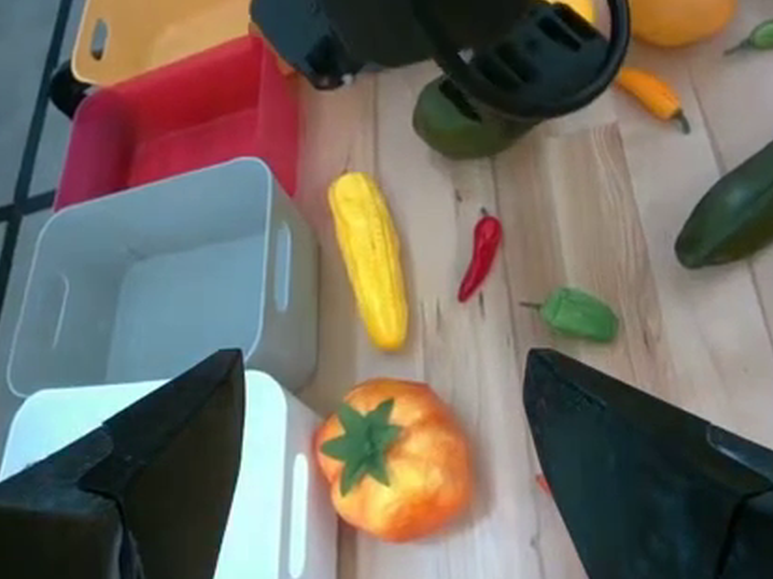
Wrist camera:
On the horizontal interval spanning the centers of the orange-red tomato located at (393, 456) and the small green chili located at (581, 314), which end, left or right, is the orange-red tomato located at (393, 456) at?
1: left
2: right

1

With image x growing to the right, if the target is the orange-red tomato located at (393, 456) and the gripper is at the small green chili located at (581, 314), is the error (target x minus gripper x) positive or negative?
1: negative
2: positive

1

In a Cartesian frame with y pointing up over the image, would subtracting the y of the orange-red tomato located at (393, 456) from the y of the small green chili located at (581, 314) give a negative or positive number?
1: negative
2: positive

2

